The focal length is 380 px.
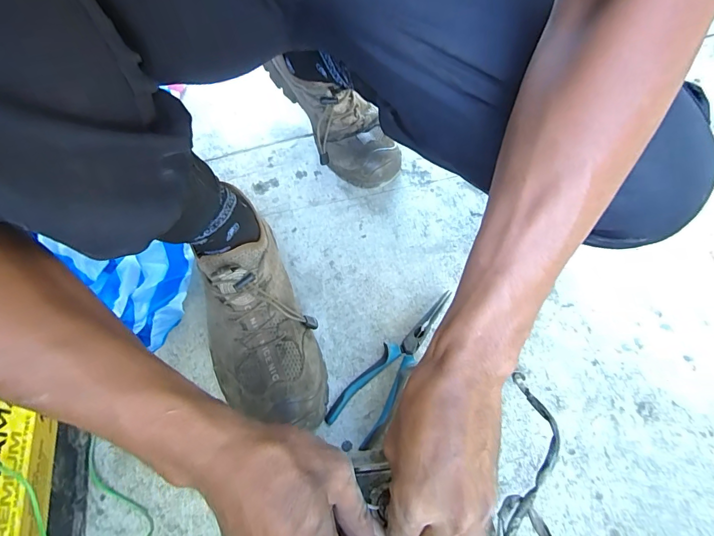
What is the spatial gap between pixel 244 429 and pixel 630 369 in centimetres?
39.5

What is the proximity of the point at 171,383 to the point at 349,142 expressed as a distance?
1.333 ft

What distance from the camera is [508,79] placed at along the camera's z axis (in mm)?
268

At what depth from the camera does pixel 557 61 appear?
0.707ft

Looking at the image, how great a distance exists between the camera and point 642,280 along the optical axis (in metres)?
0.452

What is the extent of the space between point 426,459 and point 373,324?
9.03 inches

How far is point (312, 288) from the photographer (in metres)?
0.473

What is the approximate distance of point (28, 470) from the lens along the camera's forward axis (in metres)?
0.319

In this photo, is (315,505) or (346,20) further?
(346,20)

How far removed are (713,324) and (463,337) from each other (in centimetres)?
36.8

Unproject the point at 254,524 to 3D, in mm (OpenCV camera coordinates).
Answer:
(-58, 144, 212)

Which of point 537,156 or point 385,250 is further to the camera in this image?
point 385,250

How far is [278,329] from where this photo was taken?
378 millimetres

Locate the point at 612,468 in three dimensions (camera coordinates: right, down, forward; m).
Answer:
(0.242, 0.190, 0.358)

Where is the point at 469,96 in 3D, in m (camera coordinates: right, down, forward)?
(0.083, -0.126, 0.278)

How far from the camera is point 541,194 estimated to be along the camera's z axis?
218 mm

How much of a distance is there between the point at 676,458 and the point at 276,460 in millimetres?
383

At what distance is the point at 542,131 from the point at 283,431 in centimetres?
23.9

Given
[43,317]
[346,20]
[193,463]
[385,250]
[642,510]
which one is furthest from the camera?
[385,250]

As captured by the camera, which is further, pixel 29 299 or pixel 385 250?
pixel 385 250

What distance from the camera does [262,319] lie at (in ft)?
1.243

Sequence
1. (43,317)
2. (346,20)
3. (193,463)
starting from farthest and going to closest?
(346,20) → (193,463) → (43,317)

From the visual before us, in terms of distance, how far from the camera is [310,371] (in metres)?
0.374
